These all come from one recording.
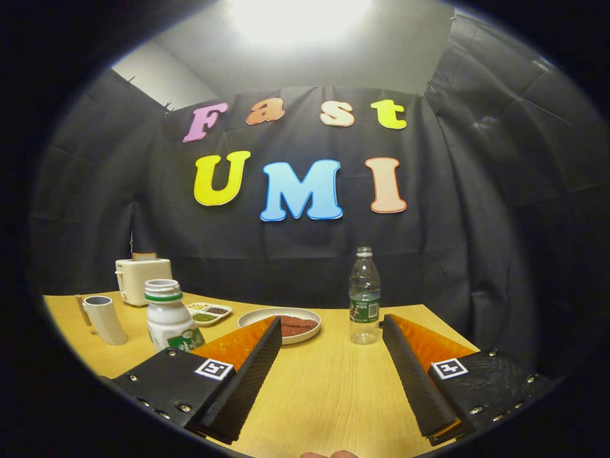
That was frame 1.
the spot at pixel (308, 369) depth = 27.6 cm
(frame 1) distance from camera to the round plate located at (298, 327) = 43.7 cm
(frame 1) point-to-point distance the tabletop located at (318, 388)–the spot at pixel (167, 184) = 122.4 cm
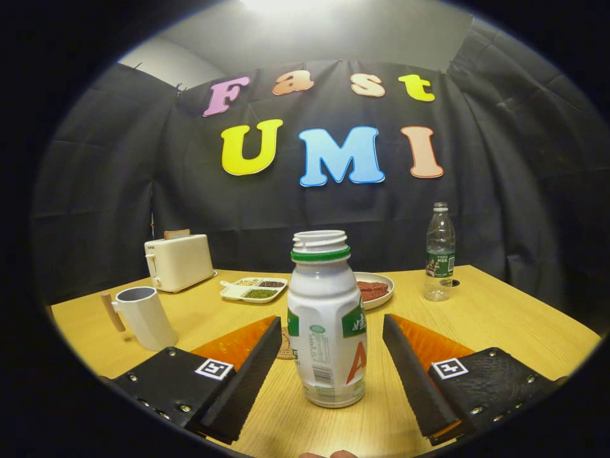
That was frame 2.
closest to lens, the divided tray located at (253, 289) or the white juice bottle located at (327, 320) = the white juice bottle
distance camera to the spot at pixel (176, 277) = 49.1 cm
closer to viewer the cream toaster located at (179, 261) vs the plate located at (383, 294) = the plate
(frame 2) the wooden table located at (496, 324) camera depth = 20.0 cm
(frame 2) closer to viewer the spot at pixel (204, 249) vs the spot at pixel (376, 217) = the spot at pixel (204, 249)
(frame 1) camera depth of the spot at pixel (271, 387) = 21.7 cm
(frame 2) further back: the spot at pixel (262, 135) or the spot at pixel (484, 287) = the spot at pixel (262, 135)
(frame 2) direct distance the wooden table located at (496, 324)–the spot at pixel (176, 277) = 74.3 cm
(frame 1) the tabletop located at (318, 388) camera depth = 21.6 cm
